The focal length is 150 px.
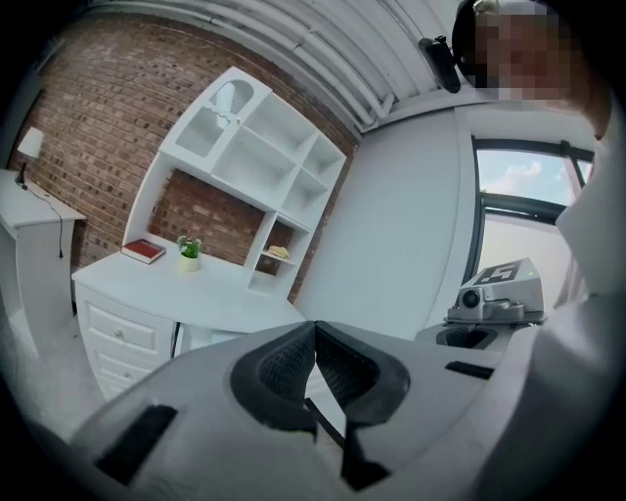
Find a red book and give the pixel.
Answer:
(145, 251)

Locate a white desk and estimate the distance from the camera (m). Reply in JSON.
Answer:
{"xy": [211, 295], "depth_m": 0.592}

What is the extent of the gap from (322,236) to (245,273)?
2.739 feet

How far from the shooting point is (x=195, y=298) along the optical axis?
1.616ft

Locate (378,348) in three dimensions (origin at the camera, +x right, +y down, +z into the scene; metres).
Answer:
(0.033, 0.052, 0.064)

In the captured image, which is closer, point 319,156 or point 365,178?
point 319,156

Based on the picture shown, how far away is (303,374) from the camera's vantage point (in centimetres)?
8.8

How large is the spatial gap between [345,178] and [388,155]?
0.520m

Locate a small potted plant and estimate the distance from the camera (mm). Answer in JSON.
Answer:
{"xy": [189, 251], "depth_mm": 641}

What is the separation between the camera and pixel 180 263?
624mm

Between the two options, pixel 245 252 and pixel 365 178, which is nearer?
pixel 245 252

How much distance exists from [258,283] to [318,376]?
72.4 cm

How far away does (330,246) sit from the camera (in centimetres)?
134.0

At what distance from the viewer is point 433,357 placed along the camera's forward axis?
1.72 inches

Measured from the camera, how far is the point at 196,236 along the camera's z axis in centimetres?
84.9

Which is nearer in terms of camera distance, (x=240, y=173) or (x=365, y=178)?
(x=240, y=173)

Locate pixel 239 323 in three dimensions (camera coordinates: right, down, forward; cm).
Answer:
(-28.9, 28.9, 50.2)

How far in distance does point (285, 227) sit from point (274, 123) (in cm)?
82.4

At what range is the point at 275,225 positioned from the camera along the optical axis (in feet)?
3.748

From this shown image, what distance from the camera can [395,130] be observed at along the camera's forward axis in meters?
1.191
